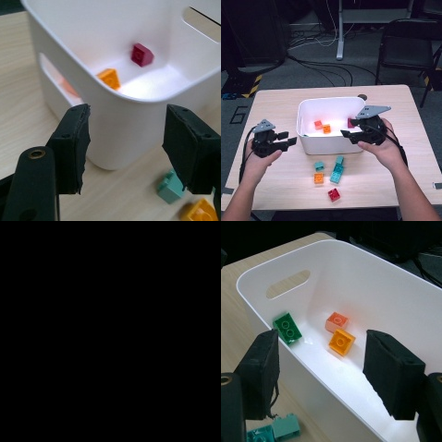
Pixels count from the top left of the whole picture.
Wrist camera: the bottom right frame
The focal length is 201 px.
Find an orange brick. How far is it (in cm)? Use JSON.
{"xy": [342, 342], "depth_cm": 33.0}
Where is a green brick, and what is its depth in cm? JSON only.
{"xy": [288, 328], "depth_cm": 33.9}
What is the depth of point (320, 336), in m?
0.36
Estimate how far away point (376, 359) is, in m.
0.09
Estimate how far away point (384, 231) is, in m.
1.60
